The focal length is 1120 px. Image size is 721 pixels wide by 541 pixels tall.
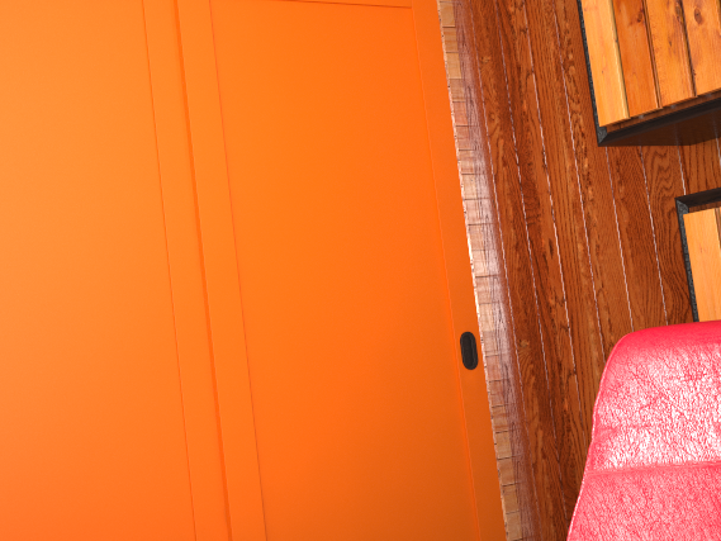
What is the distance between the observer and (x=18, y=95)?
277 cm

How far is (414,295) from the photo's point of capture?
129 inches

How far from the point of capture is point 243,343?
2970 millimetres

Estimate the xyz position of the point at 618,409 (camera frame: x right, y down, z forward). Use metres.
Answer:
(0.29, 0.16, 1.30)

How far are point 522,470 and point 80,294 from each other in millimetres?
1396

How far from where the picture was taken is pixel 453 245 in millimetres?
3363

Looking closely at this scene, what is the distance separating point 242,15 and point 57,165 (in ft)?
2.26

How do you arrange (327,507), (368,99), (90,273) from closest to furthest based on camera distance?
(90,273) → (327,507) → (368,99)

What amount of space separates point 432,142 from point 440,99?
0.14 m

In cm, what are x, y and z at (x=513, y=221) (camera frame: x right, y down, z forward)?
(45, -15, 329)

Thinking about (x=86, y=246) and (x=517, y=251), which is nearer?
(x=86, y=246)

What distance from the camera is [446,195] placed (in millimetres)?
3372

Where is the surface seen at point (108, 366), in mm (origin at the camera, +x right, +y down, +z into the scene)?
(-634, 242, 2814)

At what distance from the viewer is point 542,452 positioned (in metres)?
3.26

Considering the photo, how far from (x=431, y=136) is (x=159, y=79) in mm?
860

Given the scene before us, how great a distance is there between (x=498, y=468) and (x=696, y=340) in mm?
2124

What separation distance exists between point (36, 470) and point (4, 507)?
0.11 meters

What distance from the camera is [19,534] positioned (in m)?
2.66

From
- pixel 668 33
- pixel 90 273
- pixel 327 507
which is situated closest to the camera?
pixel 668 33

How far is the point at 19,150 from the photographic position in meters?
2.76

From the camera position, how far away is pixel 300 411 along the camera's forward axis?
305 centimetres

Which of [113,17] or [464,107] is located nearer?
[113,17]

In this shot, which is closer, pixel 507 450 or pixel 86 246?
pixel 86 246
